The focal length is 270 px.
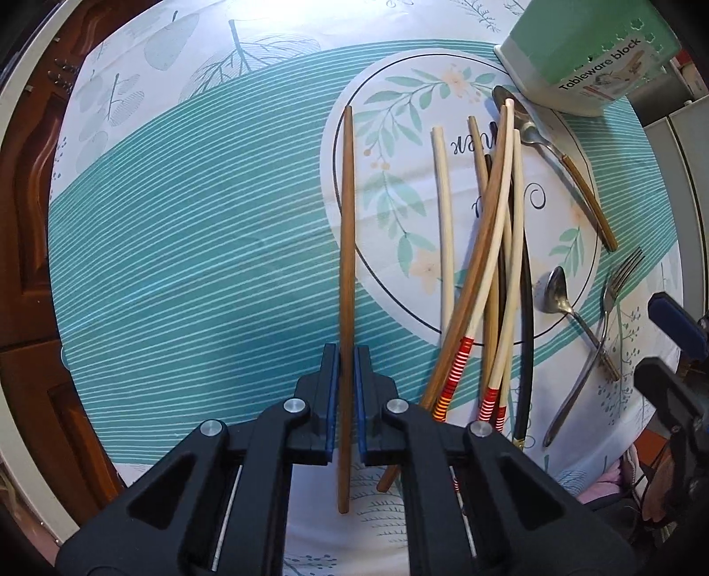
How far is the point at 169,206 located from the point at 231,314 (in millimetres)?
80

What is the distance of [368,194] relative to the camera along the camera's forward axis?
0.469ft

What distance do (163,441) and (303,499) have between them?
0.11 m

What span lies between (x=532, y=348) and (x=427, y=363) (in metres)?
0.07

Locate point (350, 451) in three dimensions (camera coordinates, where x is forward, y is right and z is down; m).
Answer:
(0.138, 0.000, 0.100)

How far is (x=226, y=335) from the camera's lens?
14.2 centimetres

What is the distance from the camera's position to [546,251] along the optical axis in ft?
0.48

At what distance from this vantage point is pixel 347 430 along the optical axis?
0.13m

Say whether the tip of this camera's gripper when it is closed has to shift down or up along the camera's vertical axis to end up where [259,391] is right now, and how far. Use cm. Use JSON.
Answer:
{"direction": "down", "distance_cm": 2.8}

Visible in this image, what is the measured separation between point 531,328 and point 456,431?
0.363ft

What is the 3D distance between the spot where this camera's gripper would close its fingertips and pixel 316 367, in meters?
0.03

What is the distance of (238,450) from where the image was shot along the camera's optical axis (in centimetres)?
6.2

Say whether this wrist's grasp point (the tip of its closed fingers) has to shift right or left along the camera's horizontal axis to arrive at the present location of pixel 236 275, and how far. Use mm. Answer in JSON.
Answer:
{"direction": "left", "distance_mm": 62}

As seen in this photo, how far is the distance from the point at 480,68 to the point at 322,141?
0.469 feet

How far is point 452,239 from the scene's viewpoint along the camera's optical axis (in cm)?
14.3

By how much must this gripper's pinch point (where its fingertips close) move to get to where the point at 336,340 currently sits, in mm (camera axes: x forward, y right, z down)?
(13, -7, -3)

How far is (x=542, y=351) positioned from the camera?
0.487 ft

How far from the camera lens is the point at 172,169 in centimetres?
13.9

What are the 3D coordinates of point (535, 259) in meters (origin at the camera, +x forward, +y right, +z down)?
(0.147, 0.120, -0.014)

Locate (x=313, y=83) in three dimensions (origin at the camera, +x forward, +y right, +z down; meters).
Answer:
(0.141, -0.023, -0.126)

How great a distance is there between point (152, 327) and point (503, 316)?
8.43 inches

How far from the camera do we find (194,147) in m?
0.14
